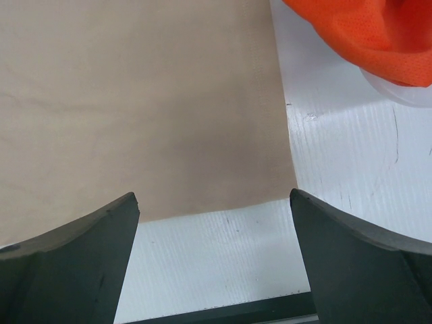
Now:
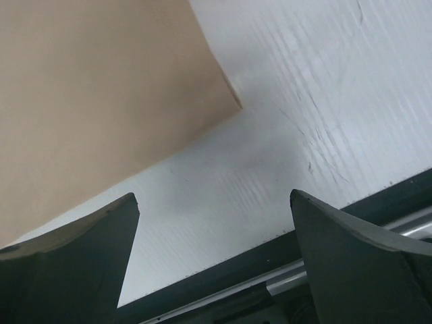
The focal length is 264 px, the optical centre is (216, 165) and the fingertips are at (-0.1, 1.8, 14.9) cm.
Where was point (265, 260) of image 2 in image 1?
[271, 310]
